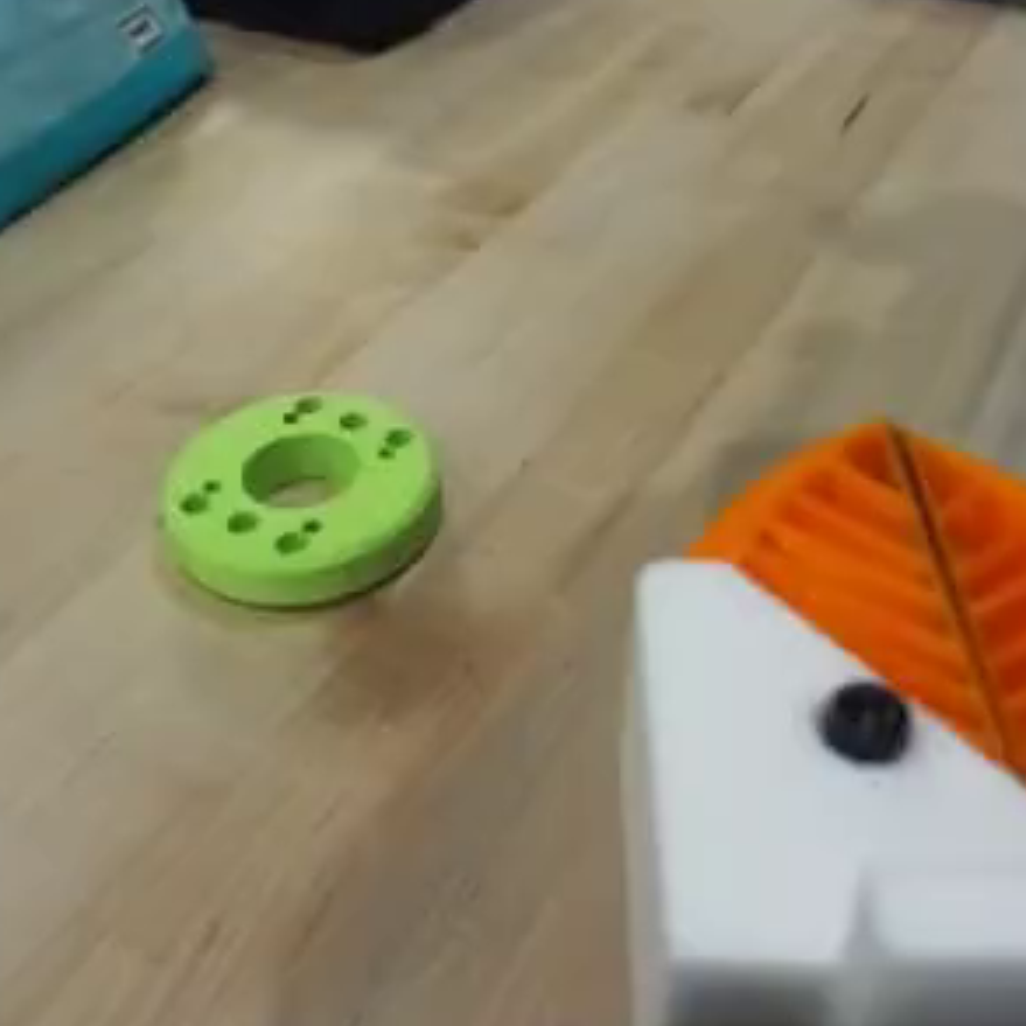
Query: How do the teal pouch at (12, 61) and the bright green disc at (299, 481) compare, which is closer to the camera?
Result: bright green disc
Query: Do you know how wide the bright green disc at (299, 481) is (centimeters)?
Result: 8.7
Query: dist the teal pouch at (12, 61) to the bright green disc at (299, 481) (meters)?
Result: 0.293
